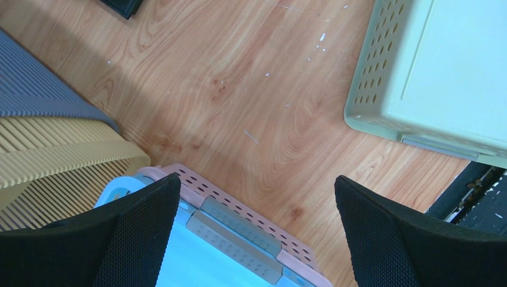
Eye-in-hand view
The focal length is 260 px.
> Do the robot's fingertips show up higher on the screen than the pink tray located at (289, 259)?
Yes.
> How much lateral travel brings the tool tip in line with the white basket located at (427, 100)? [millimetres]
129 mm to the right, roughly.
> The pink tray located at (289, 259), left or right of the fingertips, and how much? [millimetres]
Around 27 mm to the right.
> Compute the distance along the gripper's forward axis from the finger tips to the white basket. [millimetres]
74 mm or so.
